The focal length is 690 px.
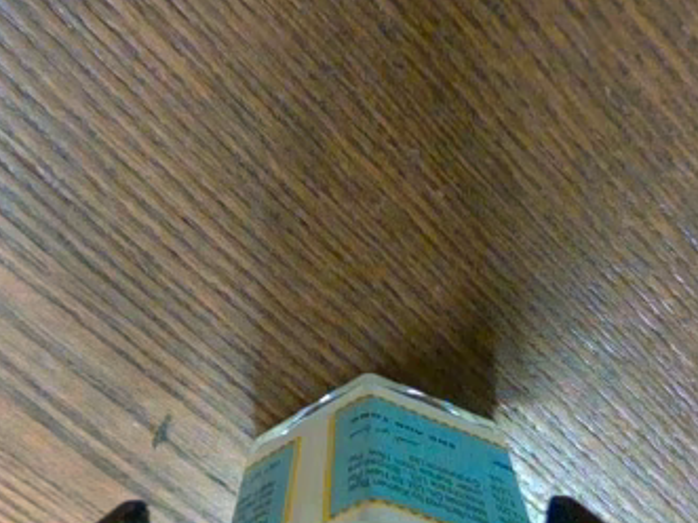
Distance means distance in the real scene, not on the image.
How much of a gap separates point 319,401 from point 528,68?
0.185ft

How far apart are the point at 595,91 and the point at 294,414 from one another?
0.210ft

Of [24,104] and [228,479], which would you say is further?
[228,479]

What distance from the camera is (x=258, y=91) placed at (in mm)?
90

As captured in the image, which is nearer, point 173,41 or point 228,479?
point 173,41

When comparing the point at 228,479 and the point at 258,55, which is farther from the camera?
the point at 228,479

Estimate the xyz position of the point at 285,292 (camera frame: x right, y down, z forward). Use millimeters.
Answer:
(-9, 5, 100)

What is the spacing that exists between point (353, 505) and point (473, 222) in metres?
0.042

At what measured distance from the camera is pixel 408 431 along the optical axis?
8.9cm

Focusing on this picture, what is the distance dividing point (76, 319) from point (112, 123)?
1.20 inches

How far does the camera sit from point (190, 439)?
0.110 metres

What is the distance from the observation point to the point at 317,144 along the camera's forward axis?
9.3cm

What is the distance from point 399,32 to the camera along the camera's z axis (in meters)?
0.087

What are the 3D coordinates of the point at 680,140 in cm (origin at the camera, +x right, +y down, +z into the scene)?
(4.4, -1.6, 9.1)

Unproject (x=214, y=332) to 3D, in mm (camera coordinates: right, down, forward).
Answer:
(-20, 11, 103)

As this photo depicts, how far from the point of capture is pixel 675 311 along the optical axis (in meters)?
0.100

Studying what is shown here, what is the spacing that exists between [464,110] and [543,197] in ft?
0.053

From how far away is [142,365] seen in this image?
0.105 metres

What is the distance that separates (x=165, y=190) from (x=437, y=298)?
0.041 meters

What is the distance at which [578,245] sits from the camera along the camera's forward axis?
0.097m

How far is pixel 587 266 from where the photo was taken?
98mm
